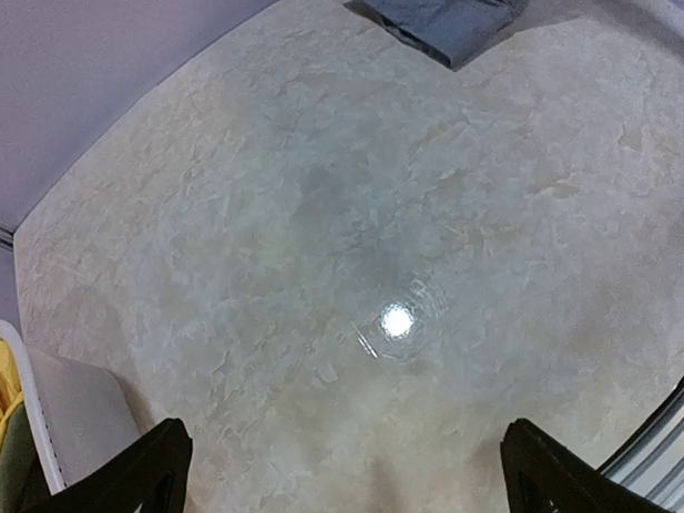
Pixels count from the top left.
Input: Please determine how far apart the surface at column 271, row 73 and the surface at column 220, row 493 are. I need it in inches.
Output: Approx. 18.7 in
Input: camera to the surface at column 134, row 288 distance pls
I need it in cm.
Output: Approx. 38.3 cm
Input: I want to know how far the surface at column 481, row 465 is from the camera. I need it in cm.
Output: Approx. 24.6 cm
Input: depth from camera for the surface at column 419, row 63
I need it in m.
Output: Approx. 0.384 m
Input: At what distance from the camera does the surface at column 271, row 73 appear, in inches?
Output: Approx. 17.2 in
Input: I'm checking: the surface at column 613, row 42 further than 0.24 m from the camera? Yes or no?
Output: Yes
